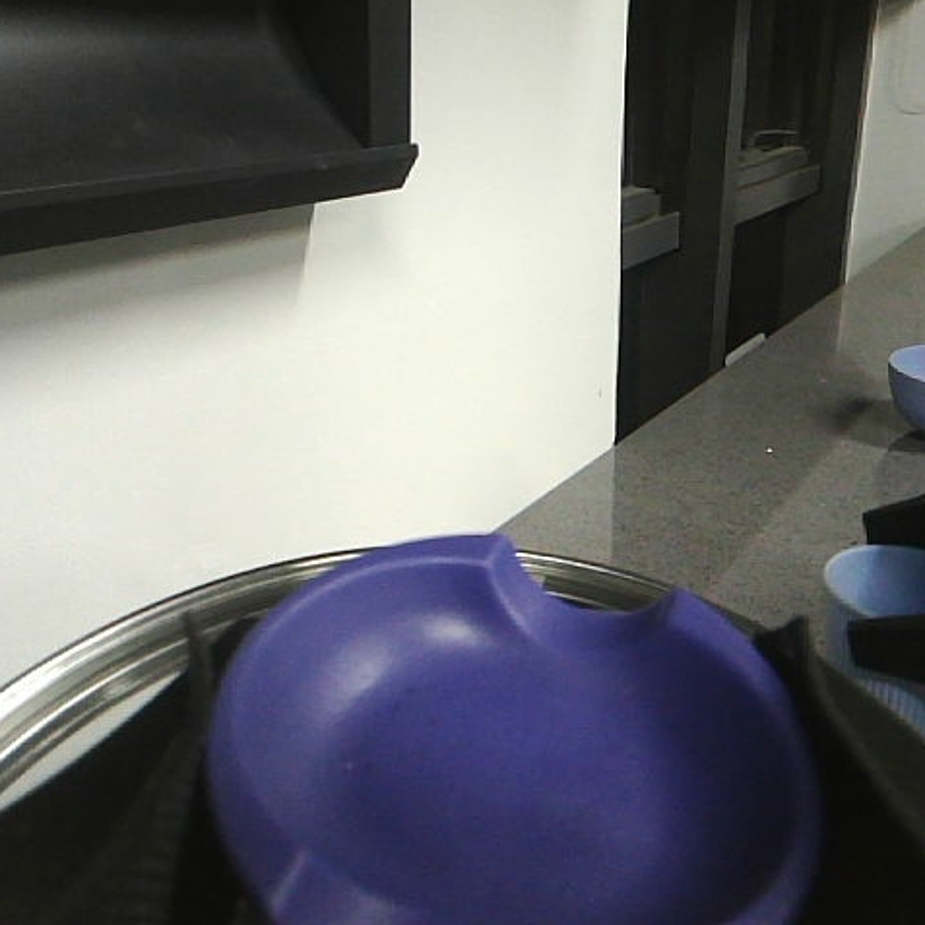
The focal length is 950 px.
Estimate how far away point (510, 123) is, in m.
0.68
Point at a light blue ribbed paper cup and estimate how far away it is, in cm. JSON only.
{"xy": [879, 580], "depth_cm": 50.2}
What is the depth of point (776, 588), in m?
0.70
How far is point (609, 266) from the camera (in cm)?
85.8
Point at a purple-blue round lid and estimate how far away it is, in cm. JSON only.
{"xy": [448, 745], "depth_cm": 9.0}
